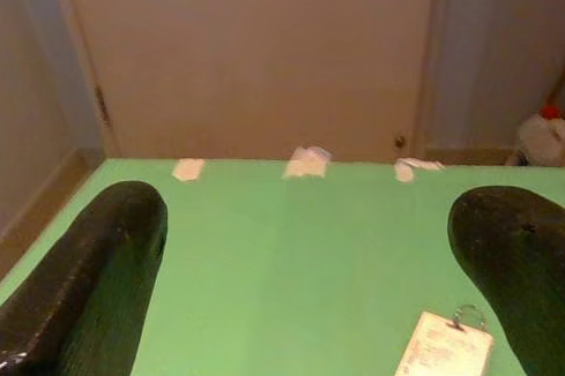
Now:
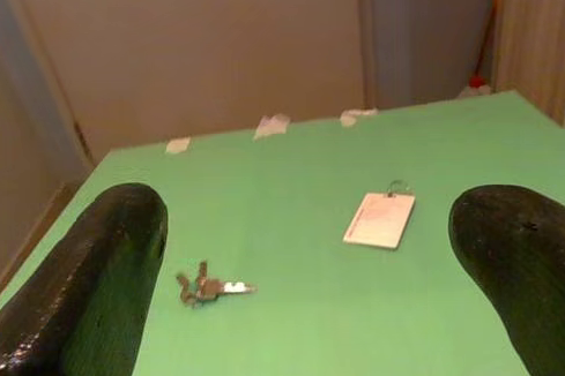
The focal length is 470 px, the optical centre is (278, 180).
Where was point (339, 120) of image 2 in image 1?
[393, 170]
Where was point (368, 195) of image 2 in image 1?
[425, 315]
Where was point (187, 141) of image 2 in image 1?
[201, 164]
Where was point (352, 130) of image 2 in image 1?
[409, 190]
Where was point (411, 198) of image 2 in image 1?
[487, 339]
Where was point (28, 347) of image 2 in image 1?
on the gripper
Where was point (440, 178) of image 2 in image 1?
hidden
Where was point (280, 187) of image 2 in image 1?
[307, 270]
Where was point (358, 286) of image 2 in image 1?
out of view
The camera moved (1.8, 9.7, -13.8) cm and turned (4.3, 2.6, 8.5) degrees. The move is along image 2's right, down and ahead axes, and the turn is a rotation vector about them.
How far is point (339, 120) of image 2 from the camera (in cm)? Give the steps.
Same point in image 1: (393, 170)
Lens distortion: small
Without the rotation = (393, 170) rotated by (-4.3, -2.6, -8.5) degrees = (371, 190)
Parallax in y = 190 - 120 = 70 px
Pixels from centre = 190 - 180 = 10 px
Depth = (focal length * move down - pixels from centre * move ahead) / parallax = (470 * 9.7 - 10 * (-13.8)) / 70 = (4559 - (-138)) / 70 = 4697 / 70 = 67.1 cm
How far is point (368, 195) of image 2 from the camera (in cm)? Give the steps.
Same point in image 1: (425, 315)
Lens distortion: small
Without the rotation = (425, 315) rotated by (-4.3, -2.6, -8.5) degrees = (426, 330)
Parallax in y = 330 - 195 = 135 px
Pixels from centre = 330 - 180 = 150 px
Depth = (focal length * move down - pixels from centre * move ahead) / parallax = (470 * 9.7 - 150 * (-13.8)) / 135 = (4559 - (-2070)) / 135 = 6629 / 135 = 49.1 cm
